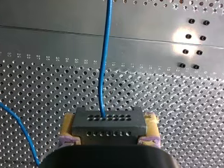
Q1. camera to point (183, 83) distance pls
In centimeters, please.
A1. About 47.2cm

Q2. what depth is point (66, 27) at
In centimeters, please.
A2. About 42.9cm

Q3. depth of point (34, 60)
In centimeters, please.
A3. About 44.6cm

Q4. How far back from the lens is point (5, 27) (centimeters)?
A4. About 42.9cm

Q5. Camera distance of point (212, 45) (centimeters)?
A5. About 45.1cm

